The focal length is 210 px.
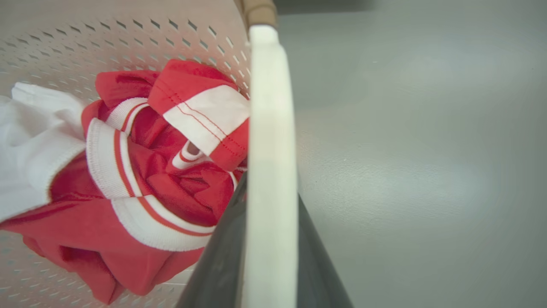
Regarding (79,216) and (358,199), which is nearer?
(79,216)

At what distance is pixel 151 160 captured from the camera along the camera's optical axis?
14.7 centimetres

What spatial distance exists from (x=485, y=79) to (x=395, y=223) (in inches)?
5.82

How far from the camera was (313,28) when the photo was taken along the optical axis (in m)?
0.202

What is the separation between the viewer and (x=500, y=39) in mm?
171

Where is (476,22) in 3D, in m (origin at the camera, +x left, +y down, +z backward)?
(-0.184, -0.134, -0.176)

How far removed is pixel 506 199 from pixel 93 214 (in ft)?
1.008

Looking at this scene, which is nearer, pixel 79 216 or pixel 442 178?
pixel 79 216

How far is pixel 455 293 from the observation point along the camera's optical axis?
0.547ft

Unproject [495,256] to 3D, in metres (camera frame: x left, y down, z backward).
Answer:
(-0.184, 0.070, -0.163)

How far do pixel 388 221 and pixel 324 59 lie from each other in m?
0.160

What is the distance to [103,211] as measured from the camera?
12.8cm

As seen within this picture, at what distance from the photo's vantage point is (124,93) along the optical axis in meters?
0.161

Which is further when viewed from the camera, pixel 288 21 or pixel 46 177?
pixel 288 21

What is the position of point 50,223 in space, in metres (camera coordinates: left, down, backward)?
(0.141, 0.033, -0.128)

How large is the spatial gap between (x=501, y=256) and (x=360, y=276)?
116 mm

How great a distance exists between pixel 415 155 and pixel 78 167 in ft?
0.821

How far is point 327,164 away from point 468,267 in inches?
5.62

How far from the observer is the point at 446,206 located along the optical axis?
0.173m

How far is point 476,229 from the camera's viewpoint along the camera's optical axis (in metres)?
0.167

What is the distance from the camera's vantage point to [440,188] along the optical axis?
0.573 ft
